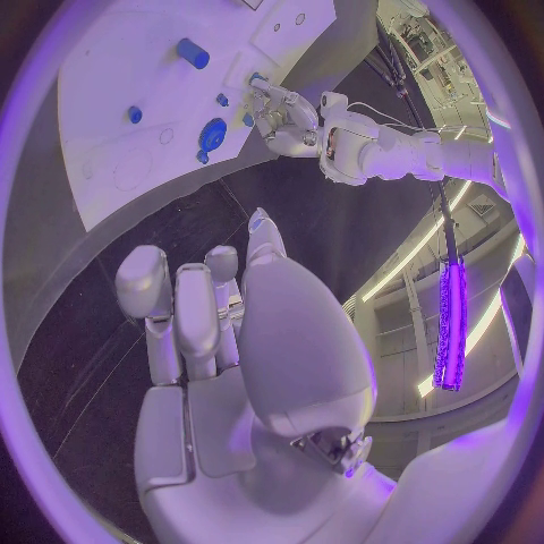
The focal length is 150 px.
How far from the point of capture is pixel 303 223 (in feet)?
3.456

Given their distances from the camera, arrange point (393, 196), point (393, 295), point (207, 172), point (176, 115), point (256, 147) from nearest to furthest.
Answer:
1. point (176, 115)
2. point (207, 172)
3. point (256, 147)
4. point (393, 196)
5. point (393, 295)

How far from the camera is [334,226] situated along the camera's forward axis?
1.037m

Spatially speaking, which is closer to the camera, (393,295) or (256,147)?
(256,147)

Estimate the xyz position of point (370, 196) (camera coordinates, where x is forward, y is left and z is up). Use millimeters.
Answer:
(891, -726, 425)

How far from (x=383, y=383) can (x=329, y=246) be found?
105.59 inches

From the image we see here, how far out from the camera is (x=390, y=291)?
229.0 centimetres

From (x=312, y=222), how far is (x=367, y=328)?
2020 millimetres

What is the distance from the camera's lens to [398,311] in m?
2.181

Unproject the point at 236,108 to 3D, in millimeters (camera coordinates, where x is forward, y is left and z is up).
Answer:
(231, 60, 256)

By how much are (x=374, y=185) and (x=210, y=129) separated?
3.597ft

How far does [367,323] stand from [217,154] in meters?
2.735

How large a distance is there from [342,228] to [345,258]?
8.30 inches

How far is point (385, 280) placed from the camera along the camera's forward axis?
1959 millimetres

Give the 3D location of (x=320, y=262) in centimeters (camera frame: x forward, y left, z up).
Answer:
(116.7, -41.9, 6.0)

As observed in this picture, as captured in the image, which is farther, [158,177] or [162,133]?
[158,177]

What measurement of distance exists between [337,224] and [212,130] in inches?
39.95

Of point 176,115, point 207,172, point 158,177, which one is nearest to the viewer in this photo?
point 176,115

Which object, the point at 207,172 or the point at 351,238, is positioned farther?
the point at 351,238

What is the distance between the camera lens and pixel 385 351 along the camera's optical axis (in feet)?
7.306

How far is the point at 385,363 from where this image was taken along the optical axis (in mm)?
2180

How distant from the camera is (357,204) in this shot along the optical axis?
3.073ft

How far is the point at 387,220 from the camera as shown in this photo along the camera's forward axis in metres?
0.933
